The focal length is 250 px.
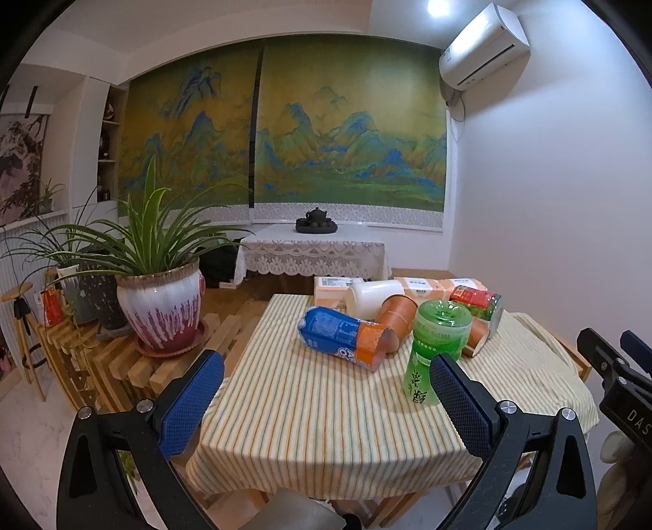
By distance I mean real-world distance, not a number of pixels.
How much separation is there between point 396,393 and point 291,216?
166.6cm

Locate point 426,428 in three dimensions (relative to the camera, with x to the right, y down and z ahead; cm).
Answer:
(10.8, 16.7, 22.5)

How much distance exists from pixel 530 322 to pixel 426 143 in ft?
5.30

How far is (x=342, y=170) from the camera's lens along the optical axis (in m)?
1.69

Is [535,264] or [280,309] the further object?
[535,264]

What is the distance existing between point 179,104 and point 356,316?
2259 millimetres

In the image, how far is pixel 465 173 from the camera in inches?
59.85

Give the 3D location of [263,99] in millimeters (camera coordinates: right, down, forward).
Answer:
(-487, -1340, 1498)

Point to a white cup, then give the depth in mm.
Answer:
[371, 298], 435 mm

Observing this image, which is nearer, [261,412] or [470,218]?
[261,412]

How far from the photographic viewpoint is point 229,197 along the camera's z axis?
68.55 inches

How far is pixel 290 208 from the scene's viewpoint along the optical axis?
70.32 inches

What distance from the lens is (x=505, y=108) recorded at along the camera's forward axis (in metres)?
0.91

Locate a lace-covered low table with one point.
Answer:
[310,249]

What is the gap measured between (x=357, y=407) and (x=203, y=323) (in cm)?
33.6

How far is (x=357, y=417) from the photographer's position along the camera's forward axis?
0.25 metres

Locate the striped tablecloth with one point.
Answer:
(326,428)

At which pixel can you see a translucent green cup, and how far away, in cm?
(438, 347), 23.3 cm

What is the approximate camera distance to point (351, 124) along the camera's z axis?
61.96 inches

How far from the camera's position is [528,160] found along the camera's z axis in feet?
2.75

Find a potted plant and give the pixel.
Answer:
[163, 314]

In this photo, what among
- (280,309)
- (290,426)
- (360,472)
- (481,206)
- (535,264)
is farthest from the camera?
(481,206)
